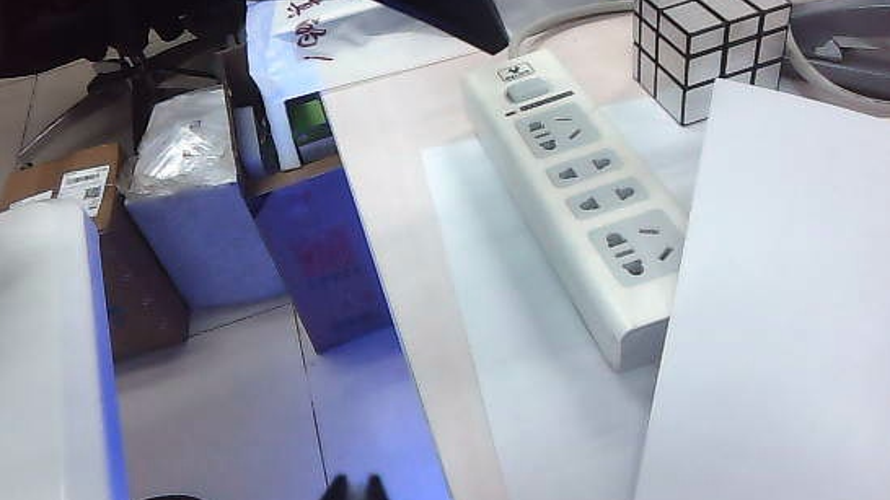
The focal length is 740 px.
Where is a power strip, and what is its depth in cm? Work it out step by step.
Pixel: (605, 222)
Edges: (534, 233), (647, 168)
Size in the image = sqrt((647 - 534)^2 + (233 - 168)^2) = 130 px
Real size ≈ 5.8 cm
Depth = focal length * real size / size in the image = 740 * 5.8 / 130 = 33.0 cm
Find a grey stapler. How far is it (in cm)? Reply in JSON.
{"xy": [869, 43], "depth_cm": 38.4}
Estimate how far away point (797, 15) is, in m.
0.403
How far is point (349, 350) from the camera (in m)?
1.275
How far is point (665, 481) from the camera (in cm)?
25.3
